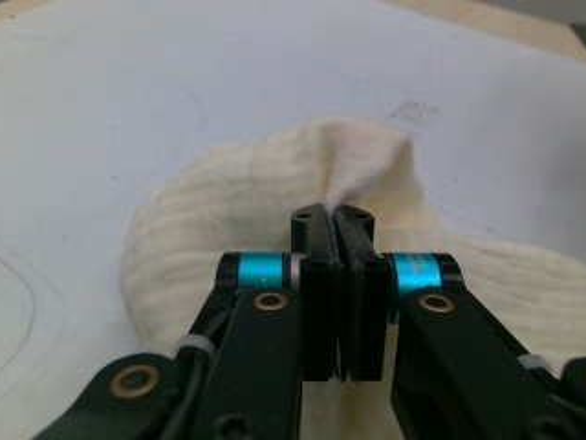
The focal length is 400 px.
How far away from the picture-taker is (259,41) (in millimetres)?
289

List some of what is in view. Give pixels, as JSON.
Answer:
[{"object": "cloth", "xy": [268, 184]}]

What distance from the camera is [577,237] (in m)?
0.190

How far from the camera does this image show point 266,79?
0.848ft

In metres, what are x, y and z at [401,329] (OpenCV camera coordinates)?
(0.020, 0.021, 0.075)

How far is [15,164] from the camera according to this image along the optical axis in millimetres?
203

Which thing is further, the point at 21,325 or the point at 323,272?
the point at 21,325

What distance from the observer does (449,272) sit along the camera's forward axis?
3.33 inches

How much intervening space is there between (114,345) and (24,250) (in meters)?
0.066

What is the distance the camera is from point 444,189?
20.5 cm

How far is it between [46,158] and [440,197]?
8.07 inches

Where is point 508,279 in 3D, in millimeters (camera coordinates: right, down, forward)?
(87, 24, 161)

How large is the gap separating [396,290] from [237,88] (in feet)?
0.666

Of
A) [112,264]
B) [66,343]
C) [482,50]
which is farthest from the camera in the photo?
[482,50]

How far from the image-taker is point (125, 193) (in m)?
0.194

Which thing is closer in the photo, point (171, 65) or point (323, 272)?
point (323, 272)

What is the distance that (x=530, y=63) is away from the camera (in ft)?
0.940
